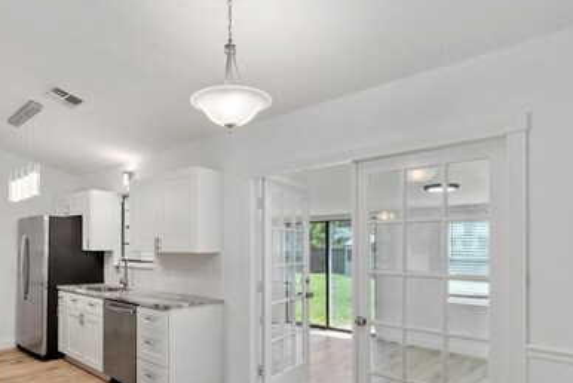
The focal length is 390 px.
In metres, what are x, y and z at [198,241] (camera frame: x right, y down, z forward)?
(-0.83, 0.46, 3.52)

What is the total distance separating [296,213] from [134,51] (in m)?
2.09

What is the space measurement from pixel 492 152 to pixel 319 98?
3.99 feet

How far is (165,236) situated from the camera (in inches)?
149

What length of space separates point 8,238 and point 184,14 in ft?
15.5

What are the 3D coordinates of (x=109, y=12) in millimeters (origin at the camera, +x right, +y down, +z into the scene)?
(-1083, -1066, 2379)

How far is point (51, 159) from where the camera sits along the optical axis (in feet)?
17.1

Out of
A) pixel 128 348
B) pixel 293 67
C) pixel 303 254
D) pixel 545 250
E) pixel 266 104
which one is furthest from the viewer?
pixel 303 254

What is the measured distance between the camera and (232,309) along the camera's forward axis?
140 inches

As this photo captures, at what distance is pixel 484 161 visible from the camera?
2.54 m

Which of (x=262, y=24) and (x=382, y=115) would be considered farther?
(x=382, y=115)

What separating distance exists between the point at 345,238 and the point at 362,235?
4.26 metres

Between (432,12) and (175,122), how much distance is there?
2287mm

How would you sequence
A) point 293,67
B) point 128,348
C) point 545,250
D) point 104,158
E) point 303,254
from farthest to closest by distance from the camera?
1. point 104,158
2. point 303,254
3. point 128,348
4. point 293,67
5. point 545,250

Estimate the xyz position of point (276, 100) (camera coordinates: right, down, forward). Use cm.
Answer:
(-11, -69, 320)

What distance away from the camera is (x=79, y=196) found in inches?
195

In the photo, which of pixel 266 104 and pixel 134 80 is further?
pixel 134 80

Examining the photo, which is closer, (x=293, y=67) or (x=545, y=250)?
(x=545, y=250)

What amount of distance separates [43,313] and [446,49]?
16.2 feet

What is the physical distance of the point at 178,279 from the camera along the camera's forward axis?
404 centimetres

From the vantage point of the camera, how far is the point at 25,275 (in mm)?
4750

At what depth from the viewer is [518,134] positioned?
2.38 meters

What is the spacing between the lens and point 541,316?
224 centimetres
